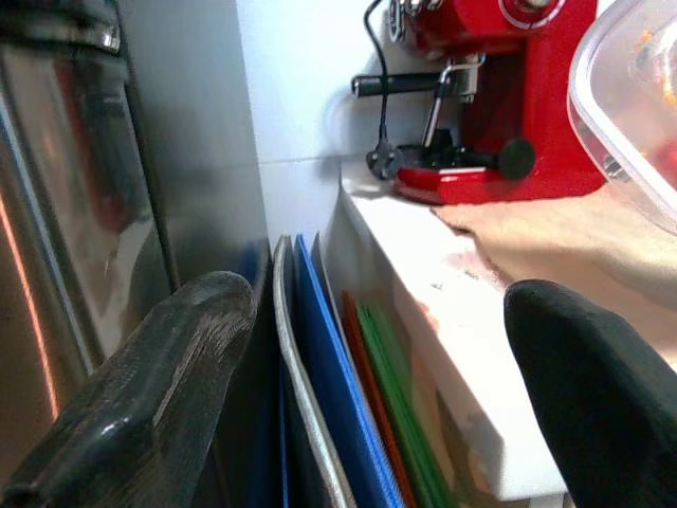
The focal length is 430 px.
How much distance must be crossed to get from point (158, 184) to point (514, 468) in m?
0.185

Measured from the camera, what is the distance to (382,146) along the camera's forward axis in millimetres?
578

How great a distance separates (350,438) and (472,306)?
12.6 centimetres

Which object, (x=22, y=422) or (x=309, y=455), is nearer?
(x=22, y=422)

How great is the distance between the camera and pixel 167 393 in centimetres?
6.1

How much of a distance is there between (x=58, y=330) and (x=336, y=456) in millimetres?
212

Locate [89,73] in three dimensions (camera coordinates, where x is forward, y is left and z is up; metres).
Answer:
(0.127, 0.075, 0.053)

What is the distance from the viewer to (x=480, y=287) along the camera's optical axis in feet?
0.995

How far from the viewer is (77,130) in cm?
12.1

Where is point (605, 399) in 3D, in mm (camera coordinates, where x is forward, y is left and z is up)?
(67, -41, -23)

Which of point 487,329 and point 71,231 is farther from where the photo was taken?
point 487,329

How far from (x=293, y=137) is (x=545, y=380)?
2.191 feet

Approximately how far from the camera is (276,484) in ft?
1.204

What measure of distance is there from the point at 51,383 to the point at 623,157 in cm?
25.5

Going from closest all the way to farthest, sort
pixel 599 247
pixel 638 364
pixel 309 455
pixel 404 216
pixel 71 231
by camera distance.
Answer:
pixel 638 364 → pixel 71 231 → pixel 309 455 → pixel 599 247 → pixel 404 216

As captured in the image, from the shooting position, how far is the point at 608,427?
0.067m

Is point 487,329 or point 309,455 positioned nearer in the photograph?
point 487,329

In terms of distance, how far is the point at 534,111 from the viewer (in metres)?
0.509

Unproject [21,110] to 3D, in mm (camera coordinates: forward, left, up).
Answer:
(104, 77, 35)

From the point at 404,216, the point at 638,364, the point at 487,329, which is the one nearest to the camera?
the point at 638,364

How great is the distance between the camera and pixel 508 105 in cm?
54.1

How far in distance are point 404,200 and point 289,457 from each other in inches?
13.85

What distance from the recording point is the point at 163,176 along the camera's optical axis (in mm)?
172
